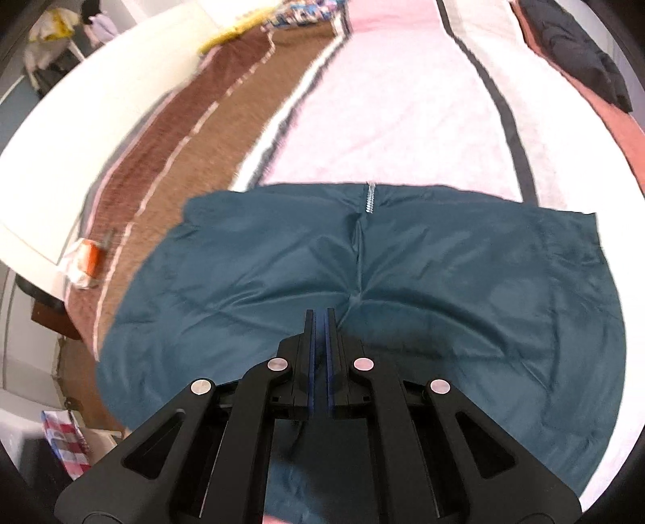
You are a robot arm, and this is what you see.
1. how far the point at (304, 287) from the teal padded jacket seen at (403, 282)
approximately 66 mm
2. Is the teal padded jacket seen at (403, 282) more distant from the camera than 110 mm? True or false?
true
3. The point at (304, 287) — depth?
approximately 170 mm
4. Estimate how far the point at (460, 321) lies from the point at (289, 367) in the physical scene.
approximately 107 mm
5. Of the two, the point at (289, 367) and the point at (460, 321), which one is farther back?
the point at (460, 321)
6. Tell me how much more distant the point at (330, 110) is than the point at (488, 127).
approximately 135 mm
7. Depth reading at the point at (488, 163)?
approximately 243 mm
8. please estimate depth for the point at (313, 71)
approximately 530 mm
